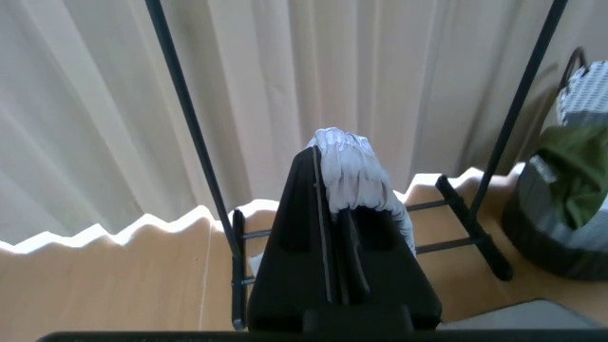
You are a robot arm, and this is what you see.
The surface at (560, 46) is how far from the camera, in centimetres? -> about 80.3 centimetres
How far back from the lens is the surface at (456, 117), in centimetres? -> about 95.3 centimetres
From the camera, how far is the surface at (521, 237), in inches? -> about 34.9 inches
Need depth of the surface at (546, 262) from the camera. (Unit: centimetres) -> about 84.4 centimetres
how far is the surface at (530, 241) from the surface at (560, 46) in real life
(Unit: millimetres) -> about 532 millimetres
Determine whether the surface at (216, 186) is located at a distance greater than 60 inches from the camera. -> no
